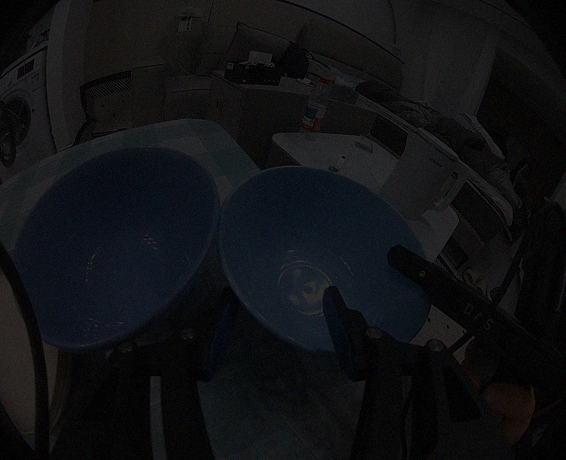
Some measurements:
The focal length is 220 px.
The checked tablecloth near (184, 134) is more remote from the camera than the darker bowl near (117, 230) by 21 cm.
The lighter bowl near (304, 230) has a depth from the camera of 21 cm.
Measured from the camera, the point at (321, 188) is 20 cm away.
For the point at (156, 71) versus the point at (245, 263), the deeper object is the point at (156, 71).
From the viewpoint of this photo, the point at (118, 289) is 15 cm away.
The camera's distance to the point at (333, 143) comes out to 74 cm.
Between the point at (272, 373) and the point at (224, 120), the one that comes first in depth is the point at (272, 373).
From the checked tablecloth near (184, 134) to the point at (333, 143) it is 56 cm.
